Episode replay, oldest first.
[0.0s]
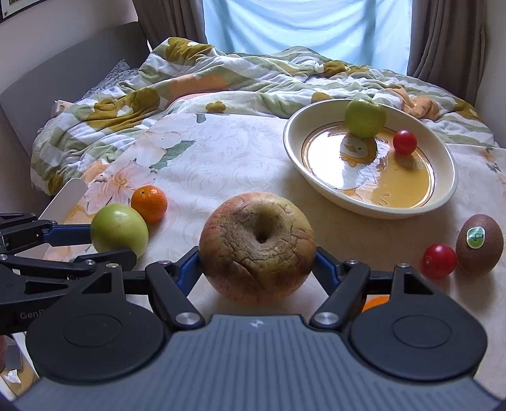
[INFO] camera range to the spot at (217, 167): 26.0 cm
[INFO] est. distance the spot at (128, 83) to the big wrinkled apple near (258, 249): 109.0 cm
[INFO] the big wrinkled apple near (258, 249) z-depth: 10.6 cm
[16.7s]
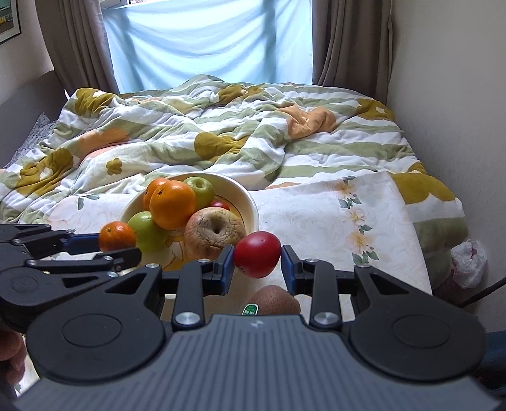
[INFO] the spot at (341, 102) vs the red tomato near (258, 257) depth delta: 82.1 cm
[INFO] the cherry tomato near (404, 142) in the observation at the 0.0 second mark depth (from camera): 22.5 cm
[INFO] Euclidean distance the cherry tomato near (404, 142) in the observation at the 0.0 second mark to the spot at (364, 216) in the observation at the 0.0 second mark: 11.2 cm
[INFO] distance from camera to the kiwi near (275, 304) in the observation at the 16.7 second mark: 20.0 cm
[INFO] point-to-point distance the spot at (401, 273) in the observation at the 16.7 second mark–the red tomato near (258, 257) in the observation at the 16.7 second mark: 22.0 cm
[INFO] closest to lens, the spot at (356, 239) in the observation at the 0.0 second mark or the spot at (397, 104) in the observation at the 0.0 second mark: the spot at (356, 239) in the observation at the 0.0 second mark
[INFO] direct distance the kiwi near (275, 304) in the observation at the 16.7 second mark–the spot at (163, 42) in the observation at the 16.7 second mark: 153.3 cm
